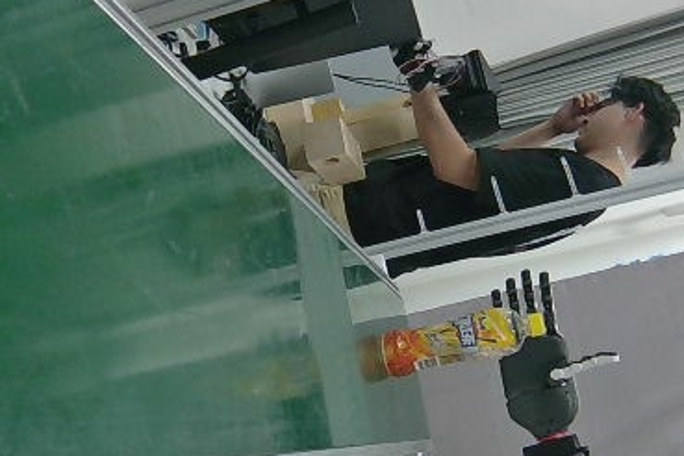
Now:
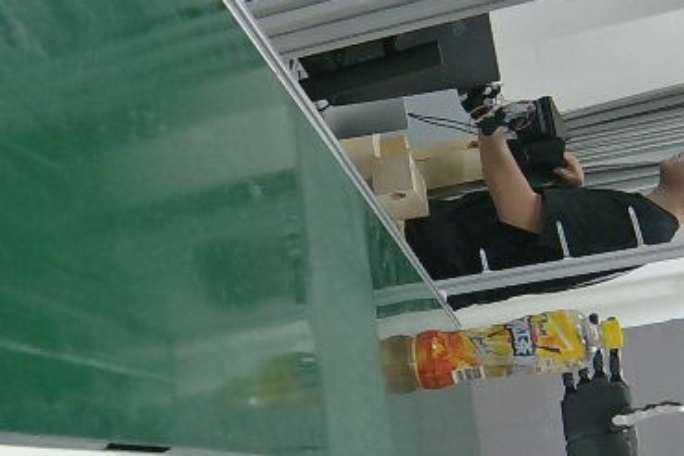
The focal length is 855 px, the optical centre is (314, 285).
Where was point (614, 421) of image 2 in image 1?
[552, 376]
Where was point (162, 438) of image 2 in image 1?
out of view
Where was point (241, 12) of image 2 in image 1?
out of view
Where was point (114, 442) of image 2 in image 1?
out of view
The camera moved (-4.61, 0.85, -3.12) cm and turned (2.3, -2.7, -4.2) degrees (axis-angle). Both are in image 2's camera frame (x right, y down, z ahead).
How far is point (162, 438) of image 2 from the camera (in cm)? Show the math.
In image 1: out of view, so can't triangulate
Estimated depth ≈ 30.3 cm
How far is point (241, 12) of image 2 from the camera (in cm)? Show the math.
In image 1: out of view, so can't triangulate
Estimated depth ≈ 49.1 cm
